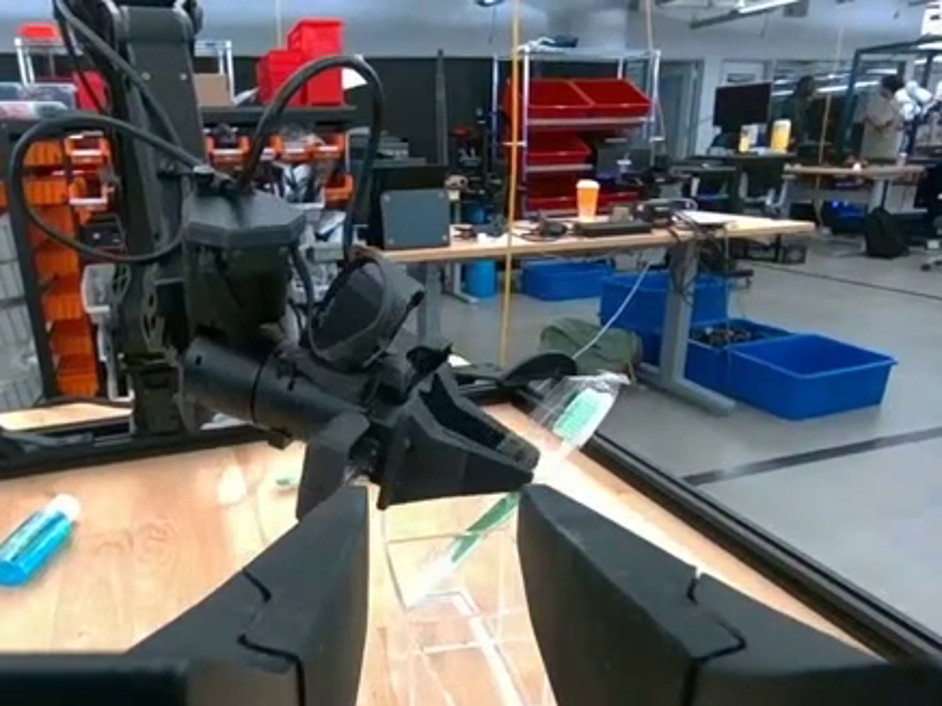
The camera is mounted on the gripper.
**Suppose the blue bottle seen at [33, 542] moved straight down the image without any sideways drift. Would it end up in the left half of the frame?**
Yes

**Would cropping away the left half of this picture keep the blue bottle seen at [33, 542] in view?**
No

**Sorting the image centre and the container seen at [800, 376] by x descending, which comes first, the centre or the object?**
The object

